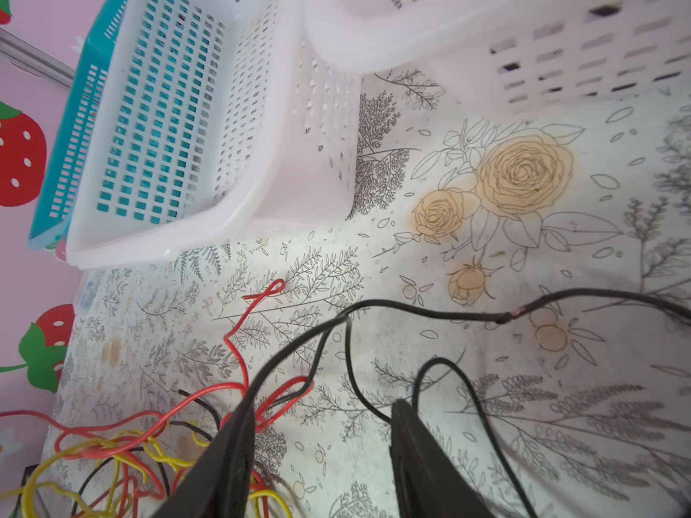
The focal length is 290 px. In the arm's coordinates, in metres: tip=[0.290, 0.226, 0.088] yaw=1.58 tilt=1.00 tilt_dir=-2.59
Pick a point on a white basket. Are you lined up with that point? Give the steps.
White basket: at (225, 114)
Where the gripper would land if it went straight down: (411, 395)
Error right in the image ≈ -0.183 m
Error up in the image ≈ 0.266 m
Image right, in the arm's axes = (cos(yaw), sin(yaw)) = (cos(1.58), sin(1.58)) = (-0.009, 1.000)
Image up, in the arm's axes = (-sin(yaw), cos(yaw)) = (-1.000, -0.009)
Move = error right × image right + error up × image up = -0.183 × (-0.009, 1.000) + 0.266 × (-1.000, -0.009) = (-0.264, -0.185) m
Target = tip + move = (0.290, 0.226) + (-0.264, -0.185) = (0.026, 0.041) m
Length of the move = √((-0.264)² + (-0.185)²) = 0.322 m
Lined up (within 0.02 m)? 0.322 ≥ 0.02, so no
